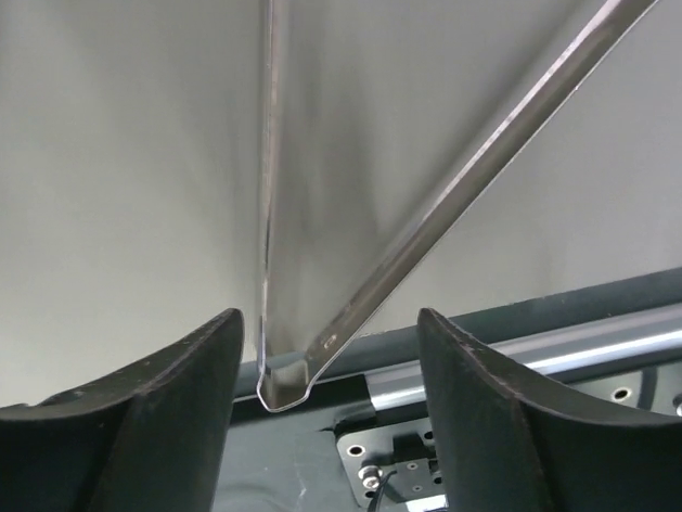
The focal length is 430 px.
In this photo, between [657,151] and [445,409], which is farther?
[657,151]

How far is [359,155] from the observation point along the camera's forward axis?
159mm

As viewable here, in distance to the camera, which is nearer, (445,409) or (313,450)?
(445,409)

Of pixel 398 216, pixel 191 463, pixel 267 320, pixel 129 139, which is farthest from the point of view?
pixel 267 320

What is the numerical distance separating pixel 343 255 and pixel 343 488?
0.513 ft

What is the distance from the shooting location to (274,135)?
15.3cm

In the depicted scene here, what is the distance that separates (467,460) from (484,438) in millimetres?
14

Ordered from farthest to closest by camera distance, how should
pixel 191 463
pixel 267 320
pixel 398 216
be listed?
pixel 267 320
pixel 398 216
pixel 191 463

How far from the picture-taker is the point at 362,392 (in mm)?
224

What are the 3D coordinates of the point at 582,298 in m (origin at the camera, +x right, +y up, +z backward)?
(0.120, -0.021, -0.209)

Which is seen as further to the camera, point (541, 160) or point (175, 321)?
point (175, 321)

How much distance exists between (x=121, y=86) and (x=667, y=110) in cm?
19.7

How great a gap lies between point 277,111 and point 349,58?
3.1 centimetres

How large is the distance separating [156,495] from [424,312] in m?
0.093

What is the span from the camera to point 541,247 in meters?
0.184

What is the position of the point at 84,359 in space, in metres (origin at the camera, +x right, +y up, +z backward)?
(-0.121, -0.049, -0.198)

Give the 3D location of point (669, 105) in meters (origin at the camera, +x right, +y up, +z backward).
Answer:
(0.122, 0.056, -0.157)

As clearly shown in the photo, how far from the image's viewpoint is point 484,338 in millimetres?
222

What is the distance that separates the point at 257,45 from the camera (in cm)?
13.9

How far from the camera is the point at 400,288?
188mm

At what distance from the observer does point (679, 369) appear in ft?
0.710

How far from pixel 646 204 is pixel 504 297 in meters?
0.069

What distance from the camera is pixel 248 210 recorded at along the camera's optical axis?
6.57 inches
